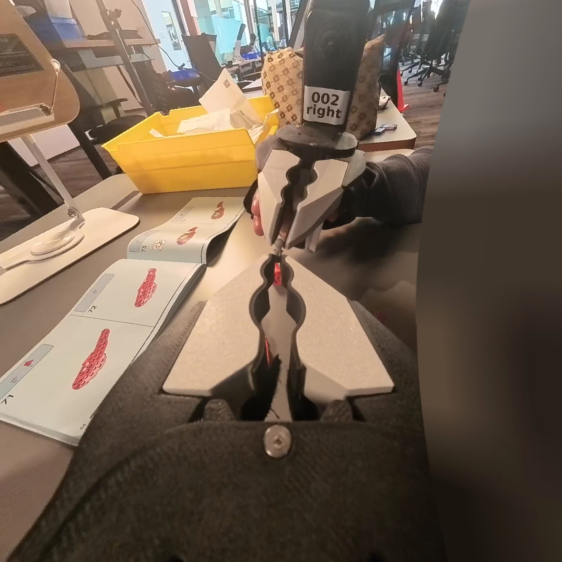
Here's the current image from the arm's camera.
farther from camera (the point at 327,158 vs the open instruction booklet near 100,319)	The open instruction booklet near 100,319.
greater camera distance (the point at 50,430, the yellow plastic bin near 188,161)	The yellow plastic bin near 188,161.
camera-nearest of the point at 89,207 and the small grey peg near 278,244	The small grey peg near 278,244.
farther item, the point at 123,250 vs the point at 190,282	The point at 123,250.
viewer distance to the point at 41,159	361 mm.
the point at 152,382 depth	66 mm.
